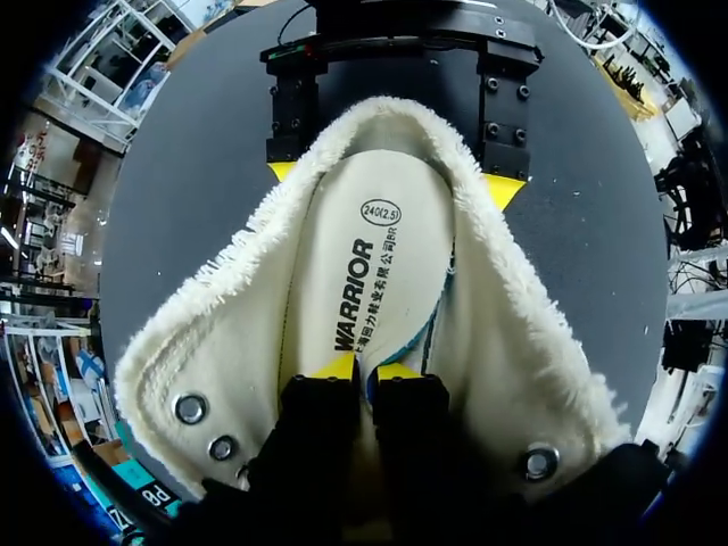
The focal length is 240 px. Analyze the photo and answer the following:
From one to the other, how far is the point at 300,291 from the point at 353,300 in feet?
0.075

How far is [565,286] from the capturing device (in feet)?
0.340

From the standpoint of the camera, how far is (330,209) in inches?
4.10

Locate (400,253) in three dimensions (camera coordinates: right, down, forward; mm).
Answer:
(15, -6, 101)

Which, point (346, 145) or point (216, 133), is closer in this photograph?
point (346, 145)

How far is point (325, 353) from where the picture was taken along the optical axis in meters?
0.101

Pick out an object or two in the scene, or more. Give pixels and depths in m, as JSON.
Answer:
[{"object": "white printed insole", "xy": [381, 251], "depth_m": 0.102}]

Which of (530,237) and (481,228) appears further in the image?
(530,237)

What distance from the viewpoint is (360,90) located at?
0.135 m

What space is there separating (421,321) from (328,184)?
0.237 feet

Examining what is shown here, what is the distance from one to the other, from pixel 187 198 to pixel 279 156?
11.5cm

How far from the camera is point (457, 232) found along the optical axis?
0.091m

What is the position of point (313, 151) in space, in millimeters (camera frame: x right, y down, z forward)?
(-20, -44, 84)

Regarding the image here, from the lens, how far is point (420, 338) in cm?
9.7

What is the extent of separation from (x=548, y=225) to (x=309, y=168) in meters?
0.130

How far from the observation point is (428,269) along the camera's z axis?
97mm

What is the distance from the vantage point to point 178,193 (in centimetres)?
15.4

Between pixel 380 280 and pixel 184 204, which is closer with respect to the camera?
pixel 380 280
